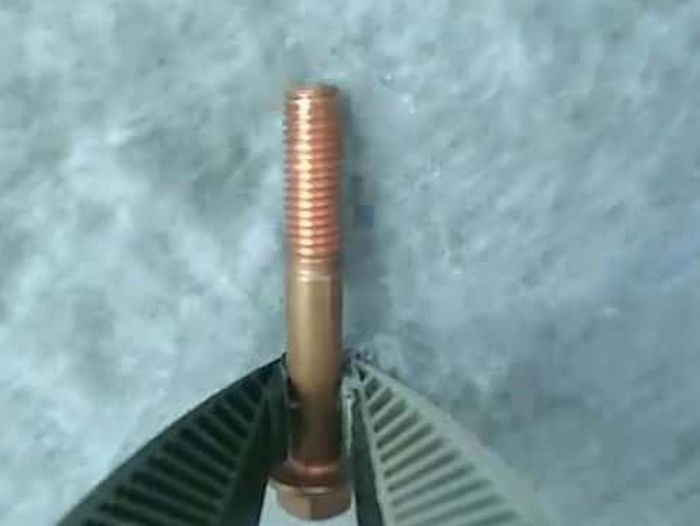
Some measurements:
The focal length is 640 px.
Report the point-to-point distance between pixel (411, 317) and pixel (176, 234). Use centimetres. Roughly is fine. 5 centimeters.
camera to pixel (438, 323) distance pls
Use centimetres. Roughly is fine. 13 centimeters.
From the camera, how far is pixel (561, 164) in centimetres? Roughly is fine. 11 centimeters.
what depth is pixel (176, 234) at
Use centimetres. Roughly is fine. 12 centimeters.
